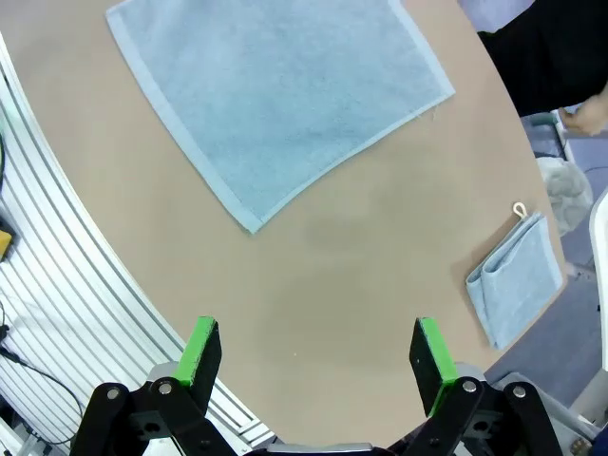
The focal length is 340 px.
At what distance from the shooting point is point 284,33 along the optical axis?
36.9 cm

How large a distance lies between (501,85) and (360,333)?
17.28 inches

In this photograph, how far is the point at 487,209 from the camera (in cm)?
47.0

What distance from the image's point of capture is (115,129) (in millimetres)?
348

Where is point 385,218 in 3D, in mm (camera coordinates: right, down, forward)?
(103, -24, 436)

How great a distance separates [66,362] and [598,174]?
2.76m

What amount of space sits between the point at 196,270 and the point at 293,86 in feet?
0.81

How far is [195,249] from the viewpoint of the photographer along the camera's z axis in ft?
1.29

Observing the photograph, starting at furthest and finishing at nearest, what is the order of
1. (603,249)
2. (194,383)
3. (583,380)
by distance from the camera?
1. (583,380)
2. (603,249)
3. (194,383)

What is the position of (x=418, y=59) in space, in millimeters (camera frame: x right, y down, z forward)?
(153, -241, 408)

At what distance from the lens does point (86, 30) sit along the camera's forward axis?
0.31m

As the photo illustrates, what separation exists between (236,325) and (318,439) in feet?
0.79

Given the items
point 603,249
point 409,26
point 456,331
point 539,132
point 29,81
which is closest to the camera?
point 29,81

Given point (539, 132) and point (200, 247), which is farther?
point (539, 132)

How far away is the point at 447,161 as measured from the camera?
0.44 meters

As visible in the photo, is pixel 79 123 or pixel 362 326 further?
pixel 362 326

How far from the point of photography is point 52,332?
0.49 metres

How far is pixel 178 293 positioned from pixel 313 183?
21.1 centimetres

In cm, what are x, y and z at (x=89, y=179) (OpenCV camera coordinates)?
(-25.7, -6.9, 35.1)

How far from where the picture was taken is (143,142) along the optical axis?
0.36m

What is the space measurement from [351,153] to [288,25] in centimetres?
18.1

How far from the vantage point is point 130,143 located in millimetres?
355

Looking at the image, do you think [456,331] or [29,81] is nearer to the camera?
[29,81]
